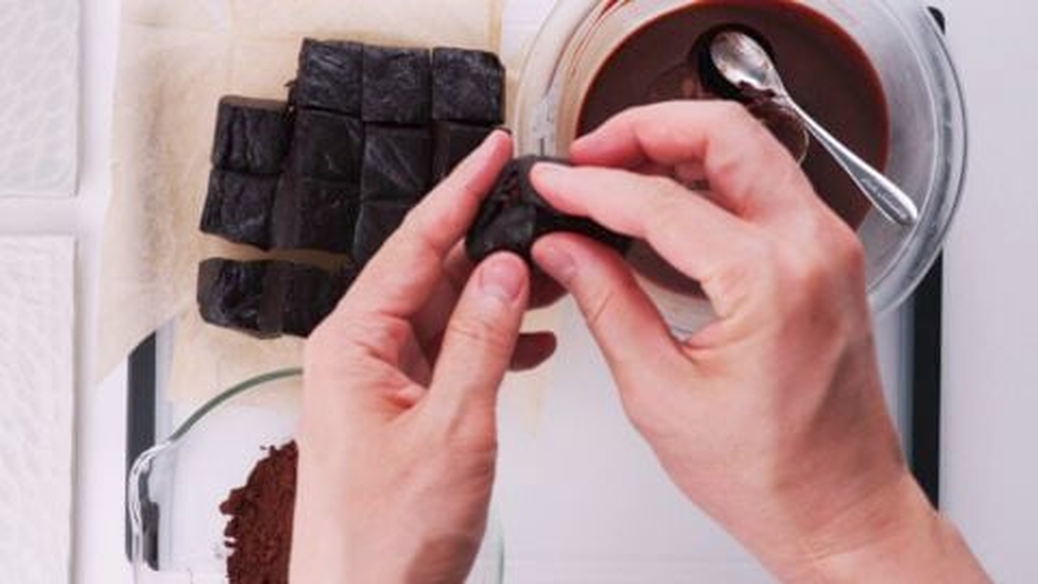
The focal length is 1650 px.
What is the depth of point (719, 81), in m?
0.673
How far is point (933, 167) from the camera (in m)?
0.683
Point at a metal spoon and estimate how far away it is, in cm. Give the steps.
Location: (770, 83)
Edges: (716, 37), (915, 223)
Span in the image = sqrt((915 - 716)^2 + (223 - 37)^2) = 272 px
Actual span: about 11.0 cm
Distance from the camera = focal length * actual span / span in the image = 1650 * 11.0 / 272 = 66.7 cm
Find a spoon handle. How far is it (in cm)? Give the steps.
Location: (863, 174)
Edges: (783, 100), (915, 223)
Span in the image = sqrt((915 - 783)^2 + (223 - 100)^2) = 180 px
Actual span: about 7.1 cm
Distance from the camera = focal length * actual span / span in the image = 1650 * 7.1 / 180 = 65.1 cm
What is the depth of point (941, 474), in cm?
75.0
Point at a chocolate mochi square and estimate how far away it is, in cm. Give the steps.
Location: (524, 217)
Edges: (476, 215), (628, 241)
Span in the image = sqrt((628 - 476)^2 + (241 - 215)^2) = 154 px
Actual span: about 5.6 cm
Distance from the camera = focal length * actual span / span in the image = 1650 * 5.6 / 154 = 60.0 cm
